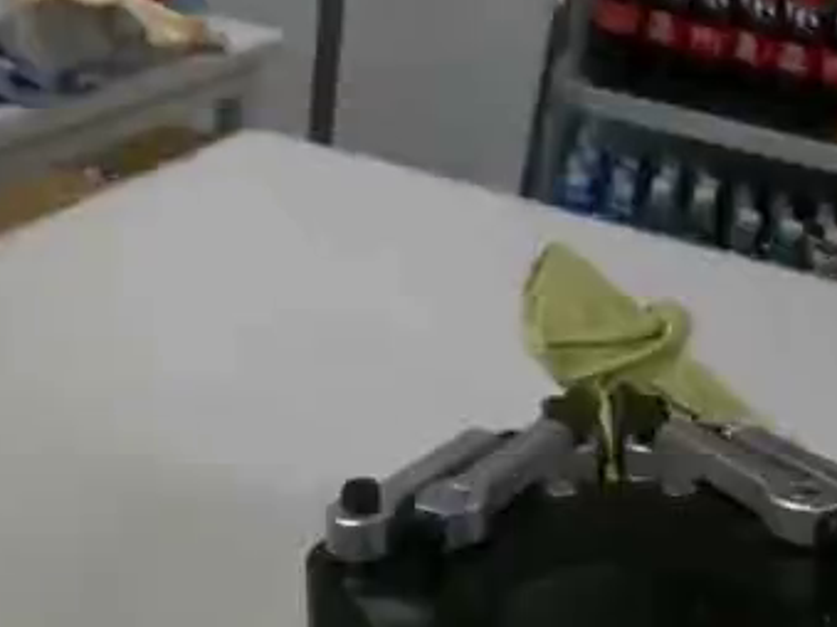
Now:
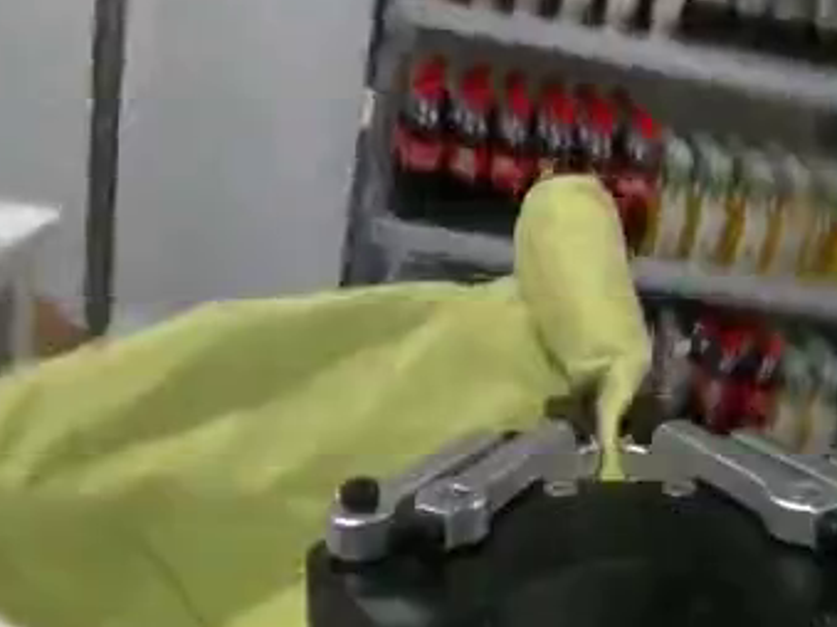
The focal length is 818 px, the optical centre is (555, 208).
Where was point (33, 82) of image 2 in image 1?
out of view
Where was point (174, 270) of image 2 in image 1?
[385, 136]
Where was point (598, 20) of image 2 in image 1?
out of view
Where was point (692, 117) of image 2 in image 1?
out of view
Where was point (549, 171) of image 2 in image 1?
[749, 43]
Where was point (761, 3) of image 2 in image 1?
out of view
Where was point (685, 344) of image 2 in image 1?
out of view
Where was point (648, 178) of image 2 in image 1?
out of view
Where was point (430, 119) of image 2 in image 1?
out of view
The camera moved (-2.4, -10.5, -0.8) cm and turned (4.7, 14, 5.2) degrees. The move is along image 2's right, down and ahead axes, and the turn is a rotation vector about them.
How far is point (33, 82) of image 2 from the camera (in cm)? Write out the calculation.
Match in image 1: out of view, so can't triangulate
Depth by eye ≈ 182.2 cm
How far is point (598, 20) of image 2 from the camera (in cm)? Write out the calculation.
Match in image 1: out of view, so can't triangulate
Depth by eye ≈ 135.7 cm
